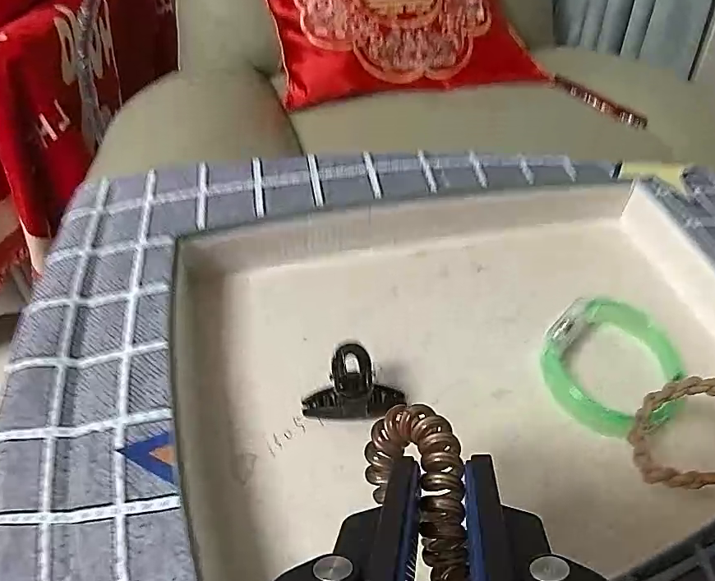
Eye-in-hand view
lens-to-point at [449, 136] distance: 59 cm
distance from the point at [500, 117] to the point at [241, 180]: 42 cm
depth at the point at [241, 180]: 34 cm
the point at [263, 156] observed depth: 51 cm
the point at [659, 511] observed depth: 17 cm
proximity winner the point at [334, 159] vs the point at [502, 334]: the point at [502, 334]
